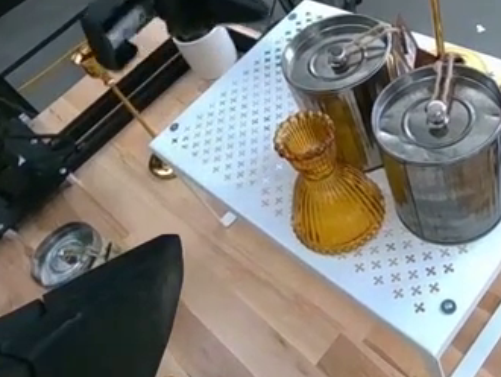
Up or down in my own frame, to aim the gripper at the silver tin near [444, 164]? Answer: Move the gripper down.
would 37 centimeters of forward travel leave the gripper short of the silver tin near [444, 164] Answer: No
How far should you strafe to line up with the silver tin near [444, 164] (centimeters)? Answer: That's 5.7 centimeters to the right.
